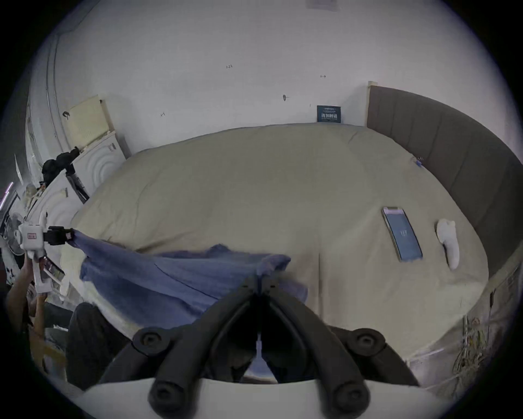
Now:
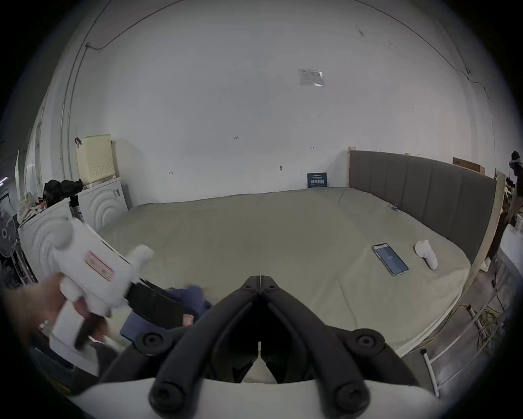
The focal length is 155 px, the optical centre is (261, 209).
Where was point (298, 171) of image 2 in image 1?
[306, 102]
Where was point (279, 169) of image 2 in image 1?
[282, 99]
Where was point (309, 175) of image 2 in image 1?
[319, 108]
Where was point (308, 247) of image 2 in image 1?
[294, 195]
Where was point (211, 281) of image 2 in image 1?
[170, 234]
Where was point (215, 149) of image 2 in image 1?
[207, 82]
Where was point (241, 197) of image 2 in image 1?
[237, 131]
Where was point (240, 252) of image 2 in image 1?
[210, 197]
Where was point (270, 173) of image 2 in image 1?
[271, 104]
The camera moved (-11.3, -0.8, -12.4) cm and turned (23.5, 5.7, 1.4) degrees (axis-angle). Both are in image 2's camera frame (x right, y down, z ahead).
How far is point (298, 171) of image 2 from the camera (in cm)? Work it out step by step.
Same point in image 1: (306, 102)
Lens distortion: too large to triangulate
Depth: about 124.6 cm
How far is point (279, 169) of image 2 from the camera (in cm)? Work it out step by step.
Same point in image 1: (282, 99)
Lens distortion: too large to triangulate
Depth: about 124.1 cm
